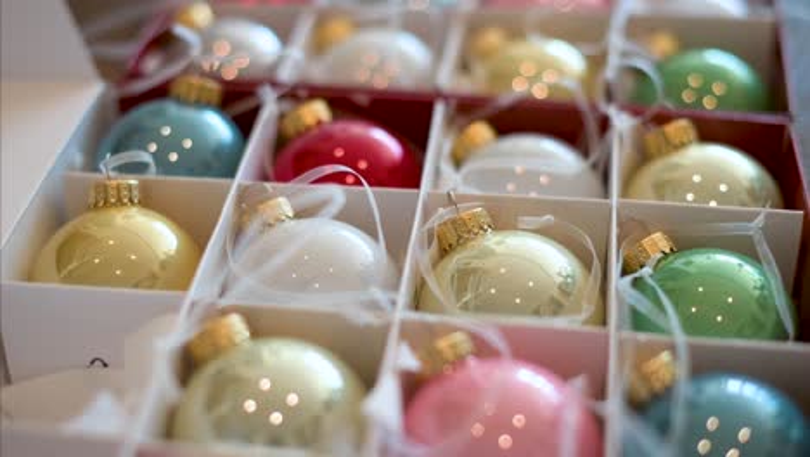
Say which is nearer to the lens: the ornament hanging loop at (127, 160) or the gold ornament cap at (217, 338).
The gold ornament cap.
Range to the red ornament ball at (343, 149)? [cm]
About 74.2 centimeters.
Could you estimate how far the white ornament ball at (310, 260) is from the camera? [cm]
About 67.4 centimeters.
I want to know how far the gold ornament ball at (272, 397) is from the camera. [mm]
About 616 millimeters.
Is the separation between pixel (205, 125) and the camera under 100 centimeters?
Yes.
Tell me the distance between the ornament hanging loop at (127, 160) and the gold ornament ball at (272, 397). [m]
About 0.163 meters.
